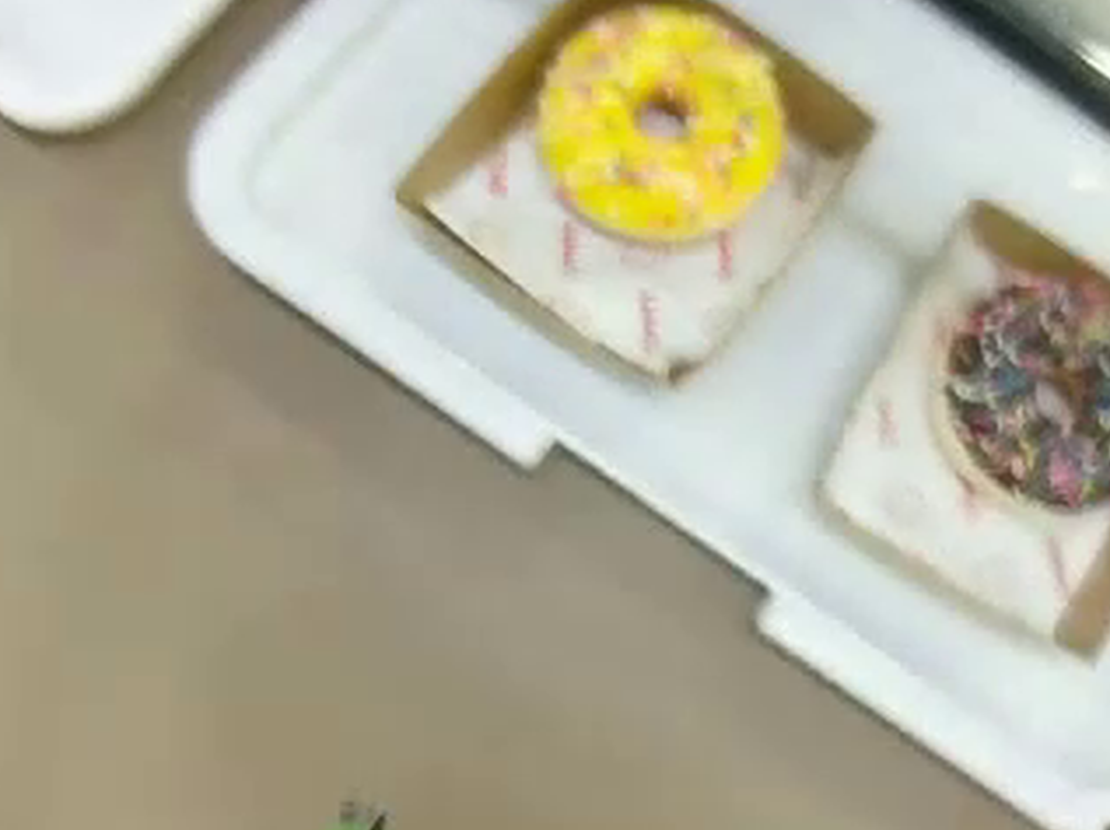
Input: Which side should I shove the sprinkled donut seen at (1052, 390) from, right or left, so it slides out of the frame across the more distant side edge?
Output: right
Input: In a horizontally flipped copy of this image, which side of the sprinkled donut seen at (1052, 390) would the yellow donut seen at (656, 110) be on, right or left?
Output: right
